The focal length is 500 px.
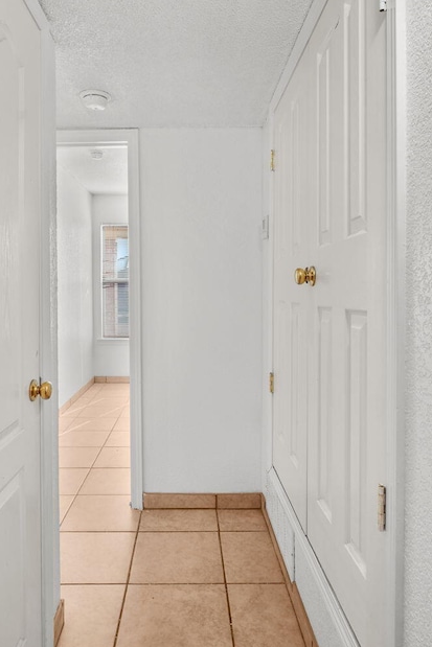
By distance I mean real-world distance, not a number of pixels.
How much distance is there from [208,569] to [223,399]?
88cm

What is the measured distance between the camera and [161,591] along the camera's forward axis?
2.09m

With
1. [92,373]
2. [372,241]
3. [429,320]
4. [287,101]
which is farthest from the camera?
[92,373]

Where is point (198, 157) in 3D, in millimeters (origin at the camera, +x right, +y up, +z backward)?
(-102, 928, -2754)

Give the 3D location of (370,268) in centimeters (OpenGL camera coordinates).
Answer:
(34, 12, -112)

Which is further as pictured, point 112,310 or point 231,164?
point 112,310

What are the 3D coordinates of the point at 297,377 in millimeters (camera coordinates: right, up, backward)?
(306, -203, -1945)

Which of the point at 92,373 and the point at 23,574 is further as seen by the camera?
the point at 92,373

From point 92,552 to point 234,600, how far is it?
2.41 ft

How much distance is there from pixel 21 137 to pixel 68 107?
1158 millimetres

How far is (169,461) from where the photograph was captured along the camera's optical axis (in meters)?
2.87

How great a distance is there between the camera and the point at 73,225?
18.2ft

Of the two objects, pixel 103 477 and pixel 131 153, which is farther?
pixel 103 477

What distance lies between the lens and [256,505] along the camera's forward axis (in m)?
2.88

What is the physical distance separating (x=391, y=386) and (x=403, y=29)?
675 millimetres

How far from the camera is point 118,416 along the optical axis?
4.94 m

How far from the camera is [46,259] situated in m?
1.64

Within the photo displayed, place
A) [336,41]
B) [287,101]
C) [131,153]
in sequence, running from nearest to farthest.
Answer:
[336,41], [287,101], [131,153]

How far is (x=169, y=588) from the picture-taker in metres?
2.10

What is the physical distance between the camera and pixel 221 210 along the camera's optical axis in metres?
2.79

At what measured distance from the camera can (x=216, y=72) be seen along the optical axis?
206cm

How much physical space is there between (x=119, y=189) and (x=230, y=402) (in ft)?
13.6

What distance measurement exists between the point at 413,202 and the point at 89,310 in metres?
5.92
